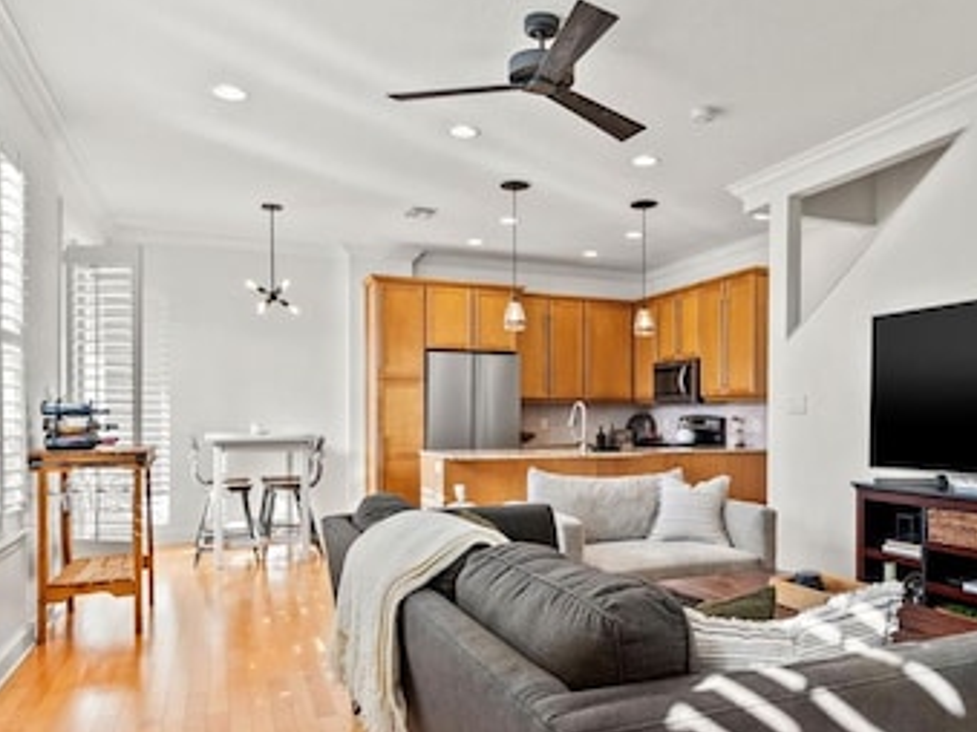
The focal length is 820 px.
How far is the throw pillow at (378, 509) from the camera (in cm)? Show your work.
Edges: (354, 525), (407, 500)
Actual size ≈ 20.7 cm
Size in the image = √((407 - 354)² + (525 - 500)²) = 59 px
Distance from the camera = focal length × actual size / size in the image = 820 × 20.7 / 59 = 287.7 cm
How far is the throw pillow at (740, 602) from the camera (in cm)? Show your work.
Edges: (694, 609), (773, 588)
Actual size ≈ 17.9 cm
Size in the image = √((773 - 694)² + (609 - 588)²) = 82 px
Distance from the camera = focal length × actual size / size in the image = 820 × 17.9 / 82 = 179.0 cm
